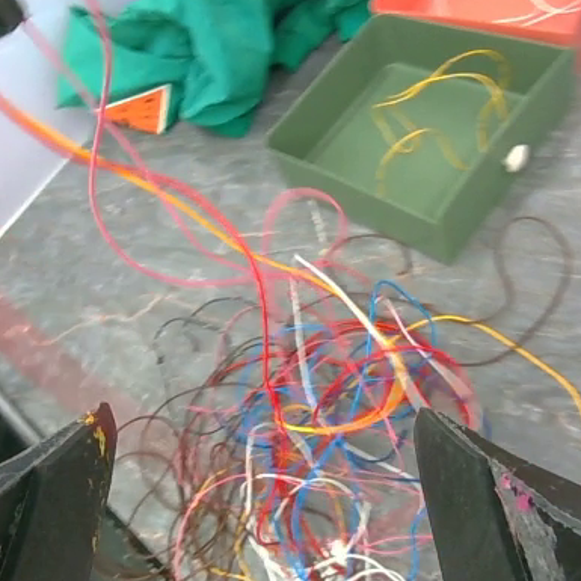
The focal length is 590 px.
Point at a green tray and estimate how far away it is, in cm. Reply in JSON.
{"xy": [441, 218], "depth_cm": 42.8}
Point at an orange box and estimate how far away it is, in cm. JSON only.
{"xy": [480, 3], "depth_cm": 59.3}
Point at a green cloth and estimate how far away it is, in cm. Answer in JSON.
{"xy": [209, 36], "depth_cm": 56.3}
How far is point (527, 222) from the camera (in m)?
0.470
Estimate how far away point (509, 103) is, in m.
0.524
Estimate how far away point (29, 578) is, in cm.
9.5
